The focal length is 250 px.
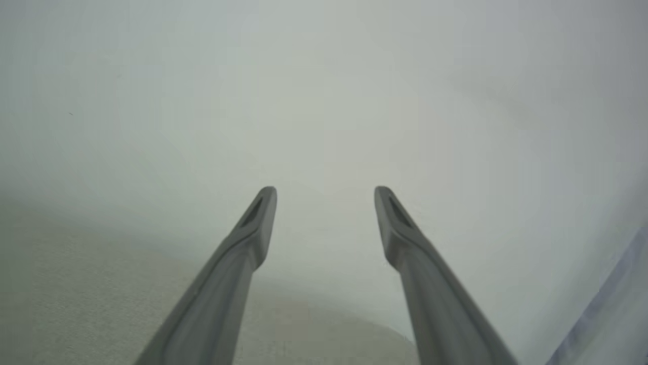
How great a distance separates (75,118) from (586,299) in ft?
4.33

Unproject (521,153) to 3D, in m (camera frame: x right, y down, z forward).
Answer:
(0.422, -0.056, 0.513)

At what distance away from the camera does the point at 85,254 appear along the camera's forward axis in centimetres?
37.4

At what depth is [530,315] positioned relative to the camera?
23.99 inches

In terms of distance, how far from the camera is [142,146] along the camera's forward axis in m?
0.55

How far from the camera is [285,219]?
1.884 ft

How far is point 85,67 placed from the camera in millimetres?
518

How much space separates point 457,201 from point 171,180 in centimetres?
65.2

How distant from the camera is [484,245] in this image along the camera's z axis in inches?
22.32

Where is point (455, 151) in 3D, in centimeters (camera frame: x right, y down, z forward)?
(28.2, -6.0, 52.2)

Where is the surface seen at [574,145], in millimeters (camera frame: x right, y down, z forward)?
(535, -72, 500)

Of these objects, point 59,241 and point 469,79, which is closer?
point 59,241

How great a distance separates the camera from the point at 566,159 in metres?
0.51

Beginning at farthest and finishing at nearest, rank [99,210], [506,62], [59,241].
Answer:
[99,210] → [506,62] → [59,241]

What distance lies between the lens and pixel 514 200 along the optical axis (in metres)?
0.54

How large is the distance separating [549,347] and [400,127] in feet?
2.38

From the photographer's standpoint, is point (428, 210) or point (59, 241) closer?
point (59, 241)

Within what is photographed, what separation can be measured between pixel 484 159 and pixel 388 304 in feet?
1.34

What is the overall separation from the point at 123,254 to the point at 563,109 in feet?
2.88

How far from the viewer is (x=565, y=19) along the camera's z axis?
0.45 metres

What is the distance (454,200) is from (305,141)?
354mm

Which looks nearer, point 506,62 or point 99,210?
point 506,62

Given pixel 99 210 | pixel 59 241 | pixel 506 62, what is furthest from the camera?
pixel 99 210
